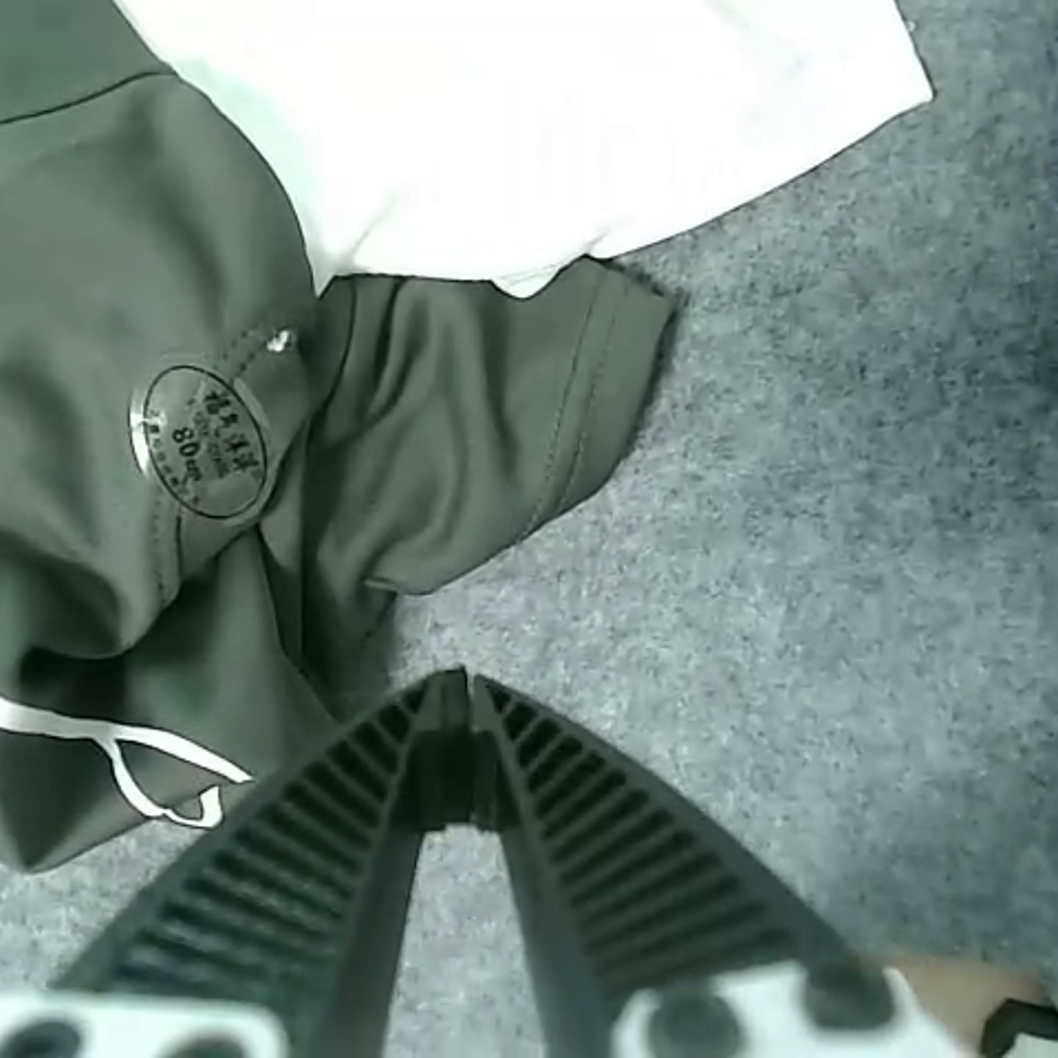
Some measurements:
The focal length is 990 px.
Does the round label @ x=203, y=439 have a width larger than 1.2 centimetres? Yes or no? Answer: Yes.
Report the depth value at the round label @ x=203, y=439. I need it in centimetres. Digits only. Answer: 19.6
